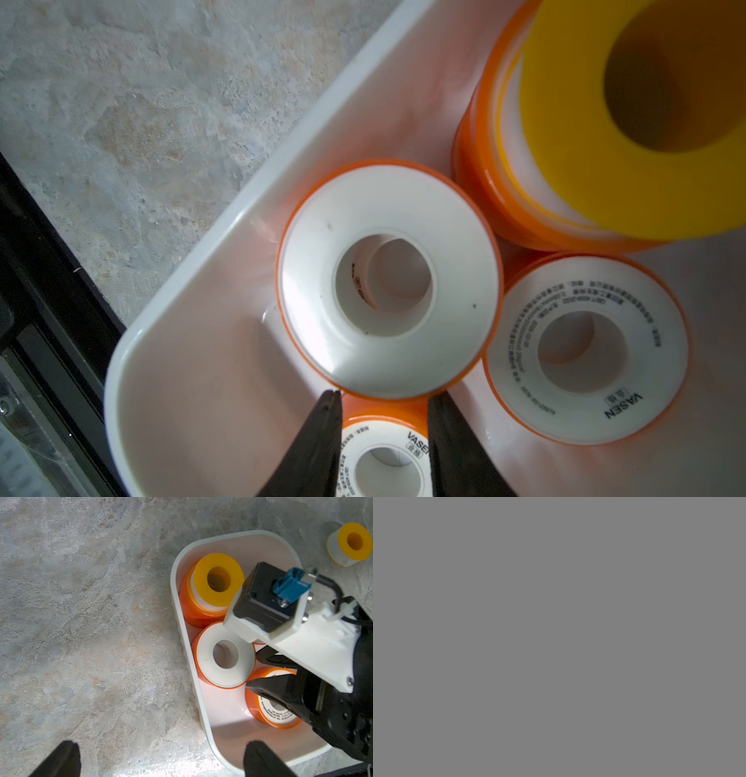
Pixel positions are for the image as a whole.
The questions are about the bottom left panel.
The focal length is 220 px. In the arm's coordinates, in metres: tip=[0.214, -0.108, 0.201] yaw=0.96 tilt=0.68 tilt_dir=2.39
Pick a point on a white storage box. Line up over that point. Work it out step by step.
White storage box: pixel (179, 612)
Where the gripper would land: (145, 696)
Gap right in the picture ≈ 0.034 m
Gap up in the picture ≈ 0.089 m
Picture right, in the arm's axes = (cos(yaw), sin(yaw)) = (cos(0.96), sin(0.96)) = (0.574, 0.819)
Picture up, in the arm's axes = (-sin(yaw), cos(yaw)) = (-0.819, 0.574)
Move = gap right · picture right + gap up · picture up = 0.034 · (0.574, 0.819) + 0.089 · (-0.819, 0.574) = (-0.053, 0.079) m
Goal = tip + move = (0.214, -0.108) + (-0.053, 0.079) = (0.161, -0.029) m
Length of the move = √((-0.053)² + 0.079²) = 0.095 m
Lined up already (within 0.02 m)? 0.095 ≥ 0.02, so no
